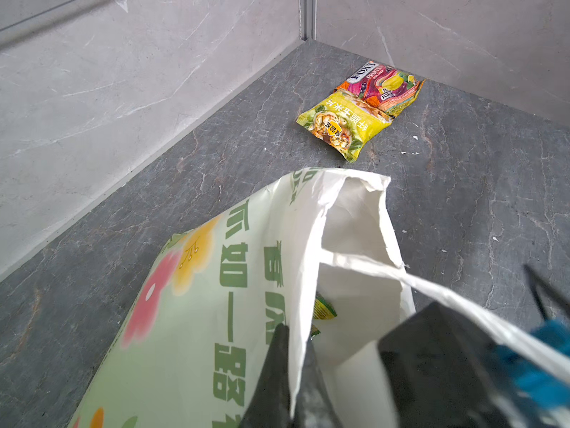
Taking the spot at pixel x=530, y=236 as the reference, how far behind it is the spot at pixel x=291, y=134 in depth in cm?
13.5 centimetres
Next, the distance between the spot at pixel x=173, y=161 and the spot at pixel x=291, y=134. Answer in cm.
23.5 centimetres
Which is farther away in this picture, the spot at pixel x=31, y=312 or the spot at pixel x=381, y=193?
The spot at pixel x=31, y=312
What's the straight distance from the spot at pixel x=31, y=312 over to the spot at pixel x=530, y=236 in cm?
71.3 centimetres
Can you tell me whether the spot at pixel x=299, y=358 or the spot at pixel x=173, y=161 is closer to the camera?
The spot at pixel x=299, y=358
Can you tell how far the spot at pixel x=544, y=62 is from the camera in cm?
43.3 centimetres
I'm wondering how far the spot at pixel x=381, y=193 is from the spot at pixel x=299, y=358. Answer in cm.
10.2 centimetres
